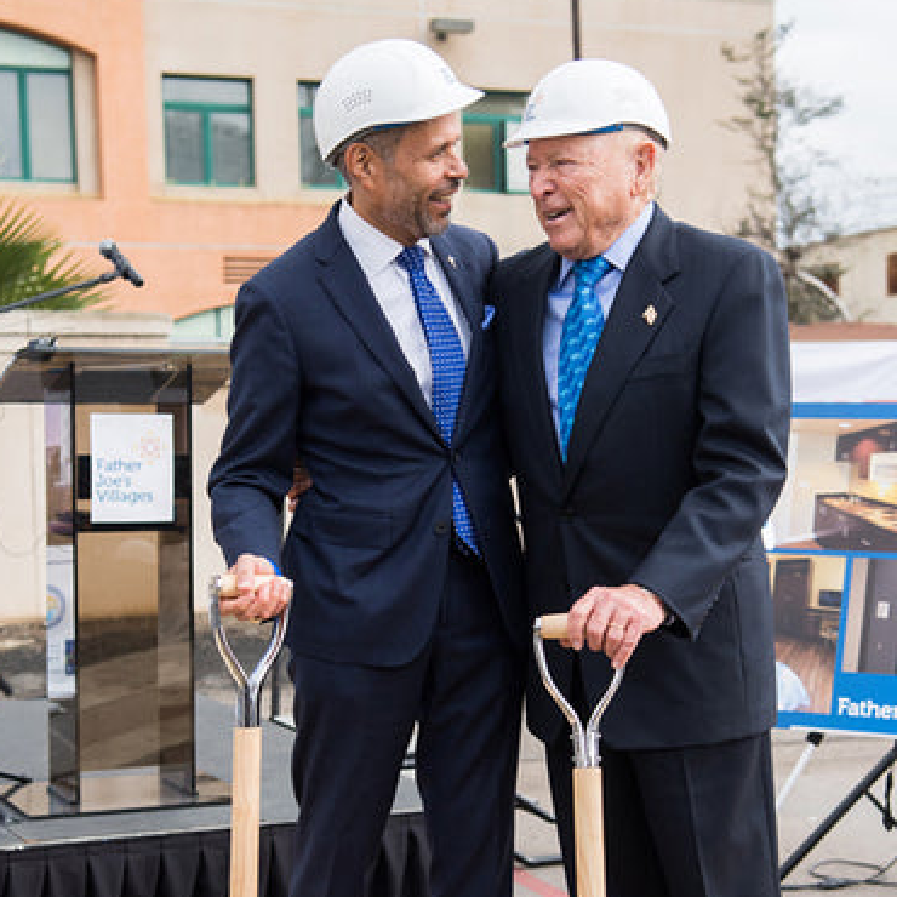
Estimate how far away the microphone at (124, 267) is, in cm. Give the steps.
Edges: (102, 241), (138, 288)
True size across the line of sight ≈ 17.8 cm
Size in pixels = √((138 - 102)² + (288 - 241)²) = 59 px
Focal length ≈ 1680 px
Depth = focal length · true size / size in pixels = 1680 · 17.8 / 59 = 506.8 cm
